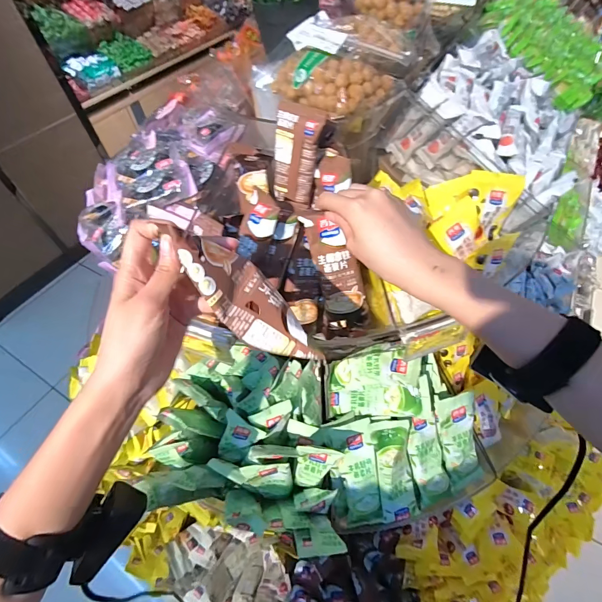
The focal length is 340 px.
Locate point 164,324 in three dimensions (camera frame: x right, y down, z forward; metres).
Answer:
(-0.098, 0.017, 0.244)

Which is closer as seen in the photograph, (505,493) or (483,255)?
(483,255)

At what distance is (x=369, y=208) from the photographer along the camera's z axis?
28.2cm

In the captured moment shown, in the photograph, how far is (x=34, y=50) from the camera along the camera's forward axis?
5.723 feet

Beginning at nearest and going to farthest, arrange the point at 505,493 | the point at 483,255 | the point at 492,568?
the point at 483,255
the point at 492,568
the point at 505,493

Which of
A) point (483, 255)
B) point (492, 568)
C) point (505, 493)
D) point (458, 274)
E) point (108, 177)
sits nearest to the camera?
point (458, 274)

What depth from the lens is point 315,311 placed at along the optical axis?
41.1cm

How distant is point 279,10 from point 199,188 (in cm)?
24.8

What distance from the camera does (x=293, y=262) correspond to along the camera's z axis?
0.38 metres

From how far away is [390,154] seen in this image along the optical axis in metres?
0.51

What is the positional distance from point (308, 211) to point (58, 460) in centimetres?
28.8

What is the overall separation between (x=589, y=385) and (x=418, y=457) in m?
0.31

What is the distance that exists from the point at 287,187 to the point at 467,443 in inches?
16.85

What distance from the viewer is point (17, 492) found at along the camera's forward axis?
22.5 centimetres

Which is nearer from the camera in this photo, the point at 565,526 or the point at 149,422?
the point at 149,422

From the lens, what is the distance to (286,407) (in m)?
0.47

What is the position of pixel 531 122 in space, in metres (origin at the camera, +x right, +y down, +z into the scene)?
(0.339, -0.263, 0.499)

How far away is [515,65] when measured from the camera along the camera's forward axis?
1.603 feet

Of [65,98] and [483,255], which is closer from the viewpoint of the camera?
[483,255]

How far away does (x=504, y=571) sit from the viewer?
555 millimetres

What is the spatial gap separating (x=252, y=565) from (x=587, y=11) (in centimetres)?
159.4

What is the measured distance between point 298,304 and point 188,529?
1.847 ft

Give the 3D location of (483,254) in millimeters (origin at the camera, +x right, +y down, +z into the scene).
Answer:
(193, -49, 358)
